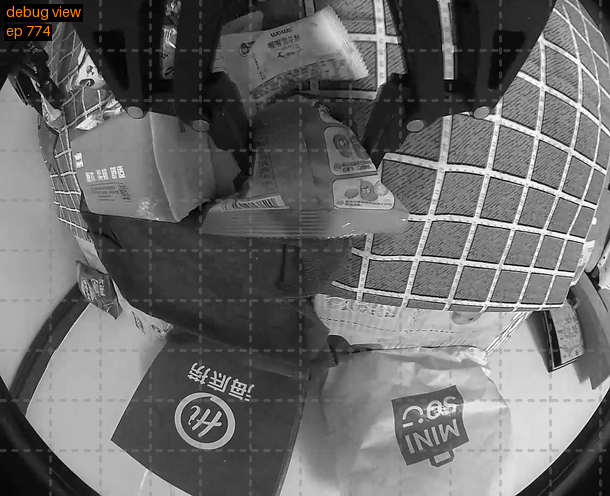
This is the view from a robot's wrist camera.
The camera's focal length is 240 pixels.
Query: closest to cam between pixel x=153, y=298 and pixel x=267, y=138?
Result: Looks like pixel x=267, y=138.
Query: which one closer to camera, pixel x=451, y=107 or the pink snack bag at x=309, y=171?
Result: That's pixel x=451, y=107.
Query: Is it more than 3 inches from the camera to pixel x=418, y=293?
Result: Yes.
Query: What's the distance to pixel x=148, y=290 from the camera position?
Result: Depth: 12.3 inches.
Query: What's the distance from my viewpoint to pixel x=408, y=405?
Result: About 7.4 inches.
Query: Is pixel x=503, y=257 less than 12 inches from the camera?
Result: Yes.
